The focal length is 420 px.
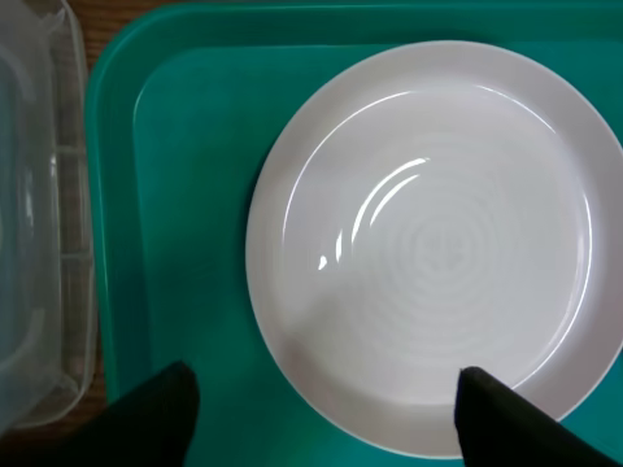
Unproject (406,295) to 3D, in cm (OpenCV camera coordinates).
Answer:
(4.6, 2.9, 20.0)

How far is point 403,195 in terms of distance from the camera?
0.653ft

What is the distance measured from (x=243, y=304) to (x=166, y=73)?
0.365ft

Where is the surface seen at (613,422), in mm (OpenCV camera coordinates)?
(160, 100, 215)

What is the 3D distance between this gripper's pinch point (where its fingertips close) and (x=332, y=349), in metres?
0.10

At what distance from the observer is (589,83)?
0.21 meters

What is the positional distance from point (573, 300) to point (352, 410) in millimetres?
123

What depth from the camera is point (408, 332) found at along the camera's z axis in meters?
0.20

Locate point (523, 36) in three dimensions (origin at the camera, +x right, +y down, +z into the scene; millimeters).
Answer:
(107, -99, 206)

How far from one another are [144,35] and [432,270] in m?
0.17

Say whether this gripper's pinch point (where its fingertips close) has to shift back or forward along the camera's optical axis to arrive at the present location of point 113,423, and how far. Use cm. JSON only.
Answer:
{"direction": "back", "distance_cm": 2.9}

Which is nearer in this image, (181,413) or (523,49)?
(181,413)

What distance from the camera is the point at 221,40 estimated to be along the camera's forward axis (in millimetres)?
193

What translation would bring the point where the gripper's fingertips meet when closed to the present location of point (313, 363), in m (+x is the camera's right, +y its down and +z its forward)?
(-0.002, 0.025, 0.097)

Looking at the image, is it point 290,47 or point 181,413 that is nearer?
point 181,413

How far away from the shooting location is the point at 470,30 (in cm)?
20.2

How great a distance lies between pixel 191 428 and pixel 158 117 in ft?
0.48

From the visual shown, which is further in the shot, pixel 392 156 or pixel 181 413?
pixel 392 156

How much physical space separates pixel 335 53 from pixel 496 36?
0.08 meters

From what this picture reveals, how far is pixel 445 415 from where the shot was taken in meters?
0.20

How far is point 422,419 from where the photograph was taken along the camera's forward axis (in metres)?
0.20

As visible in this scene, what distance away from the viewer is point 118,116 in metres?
0.19

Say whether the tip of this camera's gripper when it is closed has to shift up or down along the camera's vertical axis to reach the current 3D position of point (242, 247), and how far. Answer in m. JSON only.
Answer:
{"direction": "up", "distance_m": 0.028}

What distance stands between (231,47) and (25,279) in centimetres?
13.7

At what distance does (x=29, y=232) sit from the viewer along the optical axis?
0.602 feet

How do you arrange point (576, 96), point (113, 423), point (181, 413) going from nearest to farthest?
point (113, 423), point (181, 413), point (576, 96)

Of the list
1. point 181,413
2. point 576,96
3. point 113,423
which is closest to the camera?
point 113,423
